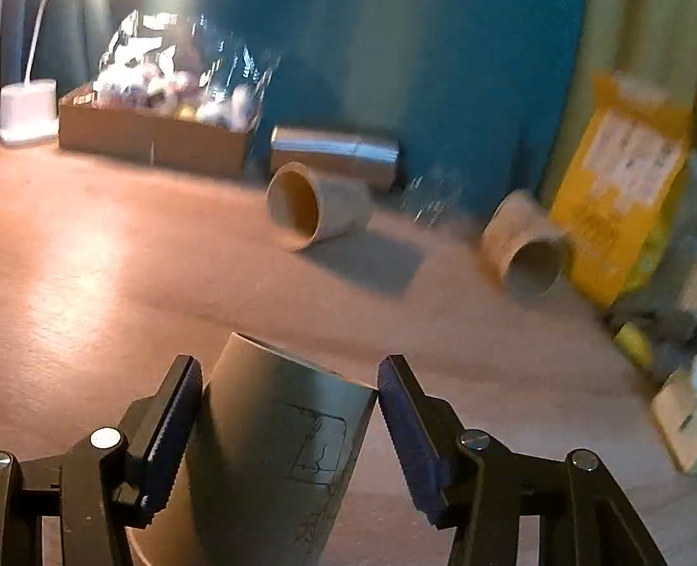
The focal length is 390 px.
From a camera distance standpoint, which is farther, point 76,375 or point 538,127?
point 538,127

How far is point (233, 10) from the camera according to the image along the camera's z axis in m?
0.402

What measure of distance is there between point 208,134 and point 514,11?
0.441 meters

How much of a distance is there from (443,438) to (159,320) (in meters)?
0.207

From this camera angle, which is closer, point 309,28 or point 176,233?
point 176,233

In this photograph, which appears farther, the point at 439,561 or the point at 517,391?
the point at 517,391

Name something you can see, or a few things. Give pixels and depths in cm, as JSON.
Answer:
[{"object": "lit white desk lamp", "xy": [27, 111], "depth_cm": 36.1}, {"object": "teal wall", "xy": [358, 2], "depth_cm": 41.0}]

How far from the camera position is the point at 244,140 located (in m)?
0.406

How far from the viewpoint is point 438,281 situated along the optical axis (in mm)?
370

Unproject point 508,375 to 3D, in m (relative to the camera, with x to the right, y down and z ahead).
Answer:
(0.127, 0.073, 0.283)

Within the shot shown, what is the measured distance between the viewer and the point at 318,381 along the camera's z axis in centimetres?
9.9

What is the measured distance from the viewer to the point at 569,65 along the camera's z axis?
45.3 cm

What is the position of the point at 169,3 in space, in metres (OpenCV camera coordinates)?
(-0.222, -0.368, 0.377)

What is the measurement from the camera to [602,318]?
15.71 inches

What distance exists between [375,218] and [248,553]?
0.394m

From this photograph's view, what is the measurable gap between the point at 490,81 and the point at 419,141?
0.138 meters

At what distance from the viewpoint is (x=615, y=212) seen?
1.227ft

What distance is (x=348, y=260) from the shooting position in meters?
0.357
